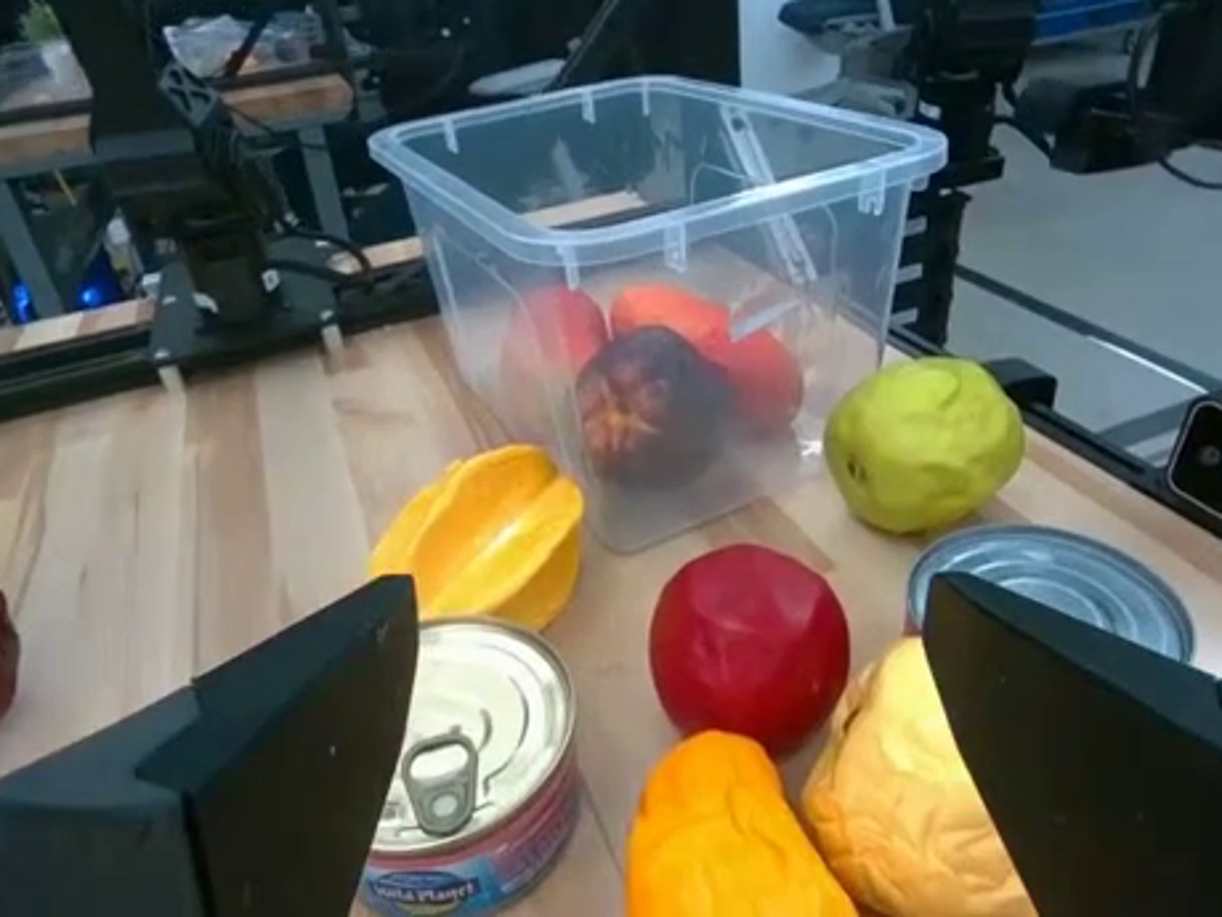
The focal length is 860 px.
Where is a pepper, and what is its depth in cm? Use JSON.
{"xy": [723, 862], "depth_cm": 20.4}
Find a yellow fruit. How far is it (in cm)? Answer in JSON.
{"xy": [925, 426], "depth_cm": 33.2}
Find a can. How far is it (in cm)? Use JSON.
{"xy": [1055, 567], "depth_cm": 29.9}
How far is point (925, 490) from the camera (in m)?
0.34
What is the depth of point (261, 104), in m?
1.92
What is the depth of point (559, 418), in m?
0.37
